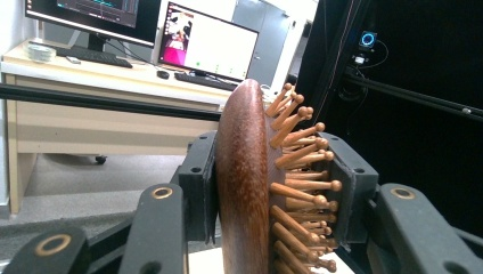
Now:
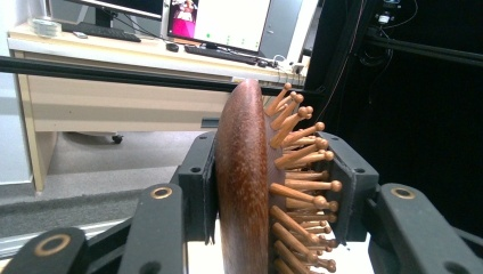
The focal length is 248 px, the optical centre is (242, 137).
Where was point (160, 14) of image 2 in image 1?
[152, 41]
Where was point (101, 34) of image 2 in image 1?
[94, 59]
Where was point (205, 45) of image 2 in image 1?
[194, 71]
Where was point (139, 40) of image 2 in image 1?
[130, 66]
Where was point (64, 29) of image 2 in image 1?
[58, 54]
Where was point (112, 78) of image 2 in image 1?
[104, 105]
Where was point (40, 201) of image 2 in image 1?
[14, 225]
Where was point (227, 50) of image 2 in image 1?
[215, 78]
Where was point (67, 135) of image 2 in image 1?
[48, 155]
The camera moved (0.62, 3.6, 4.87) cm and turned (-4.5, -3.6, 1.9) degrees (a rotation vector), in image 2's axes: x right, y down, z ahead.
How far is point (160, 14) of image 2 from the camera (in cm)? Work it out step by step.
Match in image 1: (152, 41)
Lens distortion: small
With the camera's turn undone = (152, 41) rotated by (4.5, 3.6, -1.9) degrees = (163, 23)
Disparity in y = 23 - 14 = 9 px, too small to triangulate
Depth by eye ≈ 144.0 cm
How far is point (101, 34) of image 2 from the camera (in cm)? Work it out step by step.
Match in image 1: (94, 59)
Lens distortion: small
With the camera's turn undone = (94, 59) rotated by (4.5, 3.6, -1.9) degrees = (108, 45)
Disparity in y = 45 - 34 = 11 px
Pixels from centre = 45 - 137 = -92 px
Depth = (focal length × move down - pixels from centre × move ahead) / disparity = (248 × 3.6 - (-92) × 4.87) / 11 = (892.8 - (-448.04)) / 11 = 1340.84 / 11 = 121.9 cm
